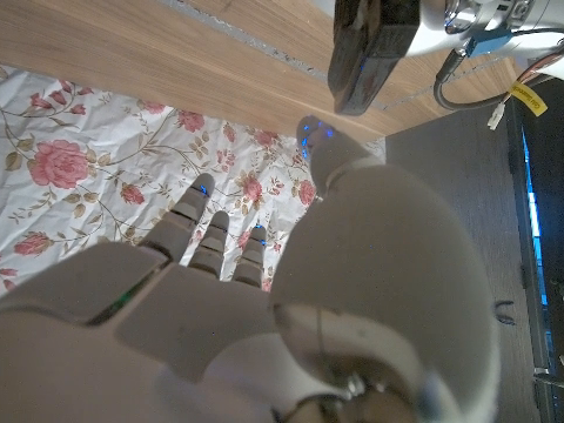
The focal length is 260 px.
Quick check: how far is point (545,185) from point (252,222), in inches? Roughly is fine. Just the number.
69
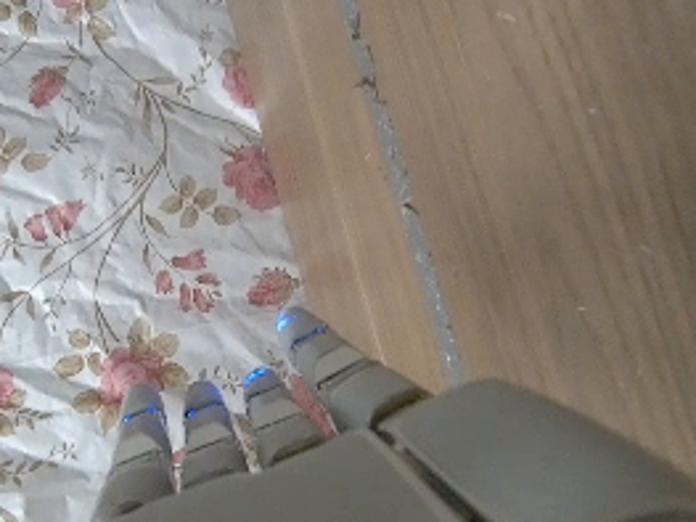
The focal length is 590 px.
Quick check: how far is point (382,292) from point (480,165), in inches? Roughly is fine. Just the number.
5
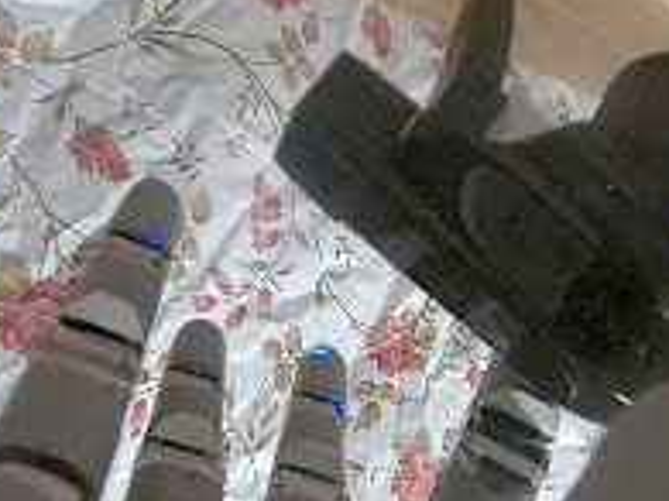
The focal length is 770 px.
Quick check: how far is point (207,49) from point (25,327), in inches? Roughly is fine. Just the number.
9
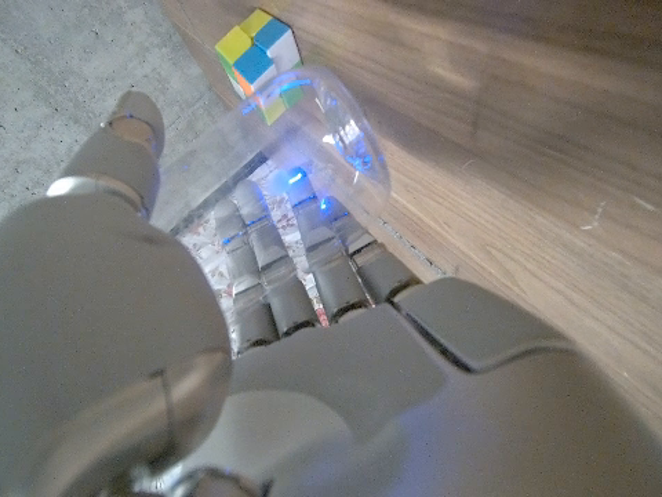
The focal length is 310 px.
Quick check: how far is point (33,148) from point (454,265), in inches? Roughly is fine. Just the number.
34
